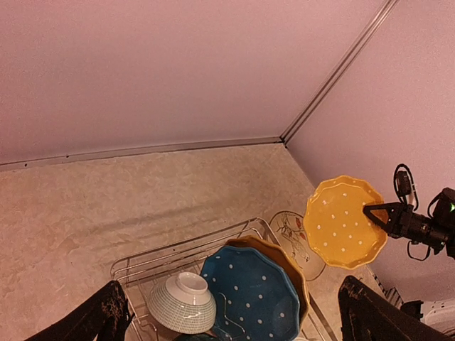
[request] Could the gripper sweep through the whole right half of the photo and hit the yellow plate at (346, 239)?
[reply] yes
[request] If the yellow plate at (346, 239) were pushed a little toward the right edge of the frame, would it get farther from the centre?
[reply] yes
